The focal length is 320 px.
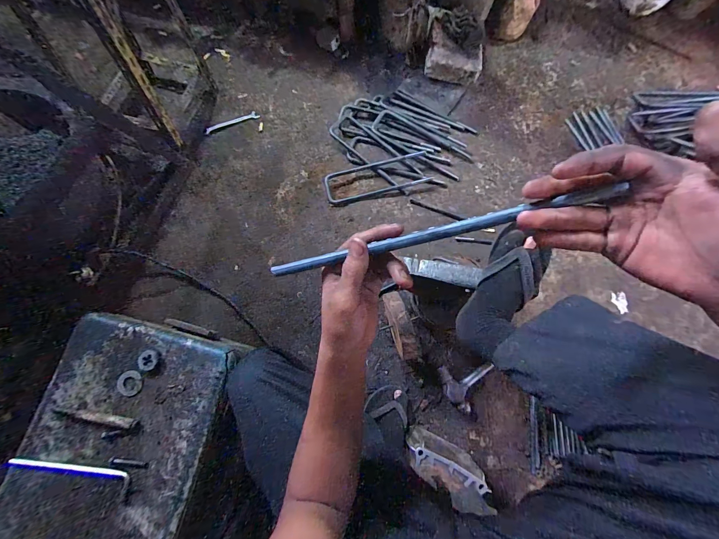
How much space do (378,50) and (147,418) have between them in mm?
1392

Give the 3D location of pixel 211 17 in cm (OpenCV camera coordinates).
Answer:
(-55.7, -94.6, 119.0)

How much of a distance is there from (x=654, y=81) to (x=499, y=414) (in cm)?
141.3

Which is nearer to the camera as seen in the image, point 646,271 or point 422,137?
point 646,271

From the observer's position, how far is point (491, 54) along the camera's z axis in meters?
1.247

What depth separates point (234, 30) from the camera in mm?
1231

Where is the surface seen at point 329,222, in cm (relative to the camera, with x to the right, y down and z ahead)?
(-10.4, -16.1, 108.0)

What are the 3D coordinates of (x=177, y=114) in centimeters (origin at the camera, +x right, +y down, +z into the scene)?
(-64.4, -54.9, 111.8)

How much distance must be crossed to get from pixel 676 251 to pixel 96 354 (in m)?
0.825

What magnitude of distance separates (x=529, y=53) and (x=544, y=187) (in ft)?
4.693

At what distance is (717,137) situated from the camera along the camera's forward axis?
0.180 metres

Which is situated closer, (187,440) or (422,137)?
(187,440)

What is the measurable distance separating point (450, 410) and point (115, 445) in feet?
2.531

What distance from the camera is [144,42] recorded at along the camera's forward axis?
1084 mm

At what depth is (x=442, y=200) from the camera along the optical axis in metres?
1.092

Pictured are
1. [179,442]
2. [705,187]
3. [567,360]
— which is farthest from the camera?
[179,442]

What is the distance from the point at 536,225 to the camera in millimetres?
240

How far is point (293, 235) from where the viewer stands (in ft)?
3.521

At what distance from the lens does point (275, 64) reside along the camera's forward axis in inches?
50.69

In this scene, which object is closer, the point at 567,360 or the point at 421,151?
the point at 567,360

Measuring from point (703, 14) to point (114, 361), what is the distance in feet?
7.386

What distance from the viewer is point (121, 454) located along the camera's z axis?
55.3 cm

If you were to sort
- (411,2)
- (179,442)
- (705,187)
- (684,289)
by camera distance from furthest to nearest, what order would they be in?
(411,2), (179,442), (684,289), (705,187)
